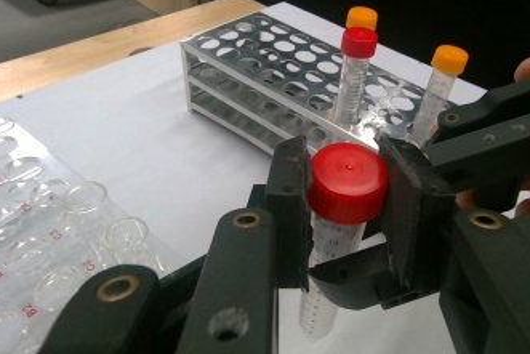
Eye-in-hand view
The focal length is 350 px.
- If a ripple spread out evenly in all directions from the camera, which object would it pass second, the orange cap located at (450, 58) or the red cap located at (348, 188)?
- The orange cap
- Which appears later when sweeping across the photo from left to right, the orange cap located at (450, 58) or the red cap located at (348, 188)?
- The orange cap
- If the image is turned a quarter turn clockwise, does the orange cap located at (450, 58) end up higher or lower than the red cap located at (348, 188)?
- Lower
